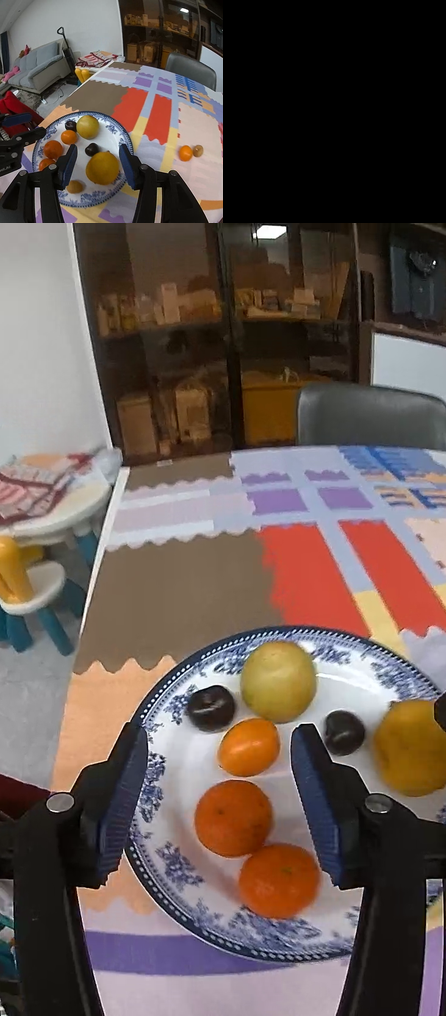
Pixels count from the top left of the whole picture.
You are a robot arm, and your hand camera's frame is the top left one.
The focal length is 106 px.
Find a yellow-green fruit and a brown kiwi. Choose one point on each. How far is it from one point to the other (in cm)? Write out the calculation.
Yellow-green fruit: pixel (87, 127), depth ≈ 20.6 cm
Brown kiwi: pixel (74, 186), depth ≈ 14.8 cm
Gap across the image ≈ 9.9 cm
Depth gap = 20.6 - 14.8 = 5.8 cm
Straight-line distance = sqrt(gap across the image^2 + depth gap^2) = sqrt(9.9^2 + 5.8^2) = 11.5 cm
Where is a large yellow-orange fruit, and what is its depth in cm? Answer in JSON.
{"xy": [102, 168], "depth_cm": 14.1}
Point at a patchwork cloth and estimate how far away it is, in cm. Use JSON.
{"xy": [156, 106], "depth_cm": 27.6}
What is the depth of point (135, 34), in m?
0.878
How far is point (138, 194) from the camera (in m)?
0.141
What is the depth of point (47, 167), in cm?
7.2
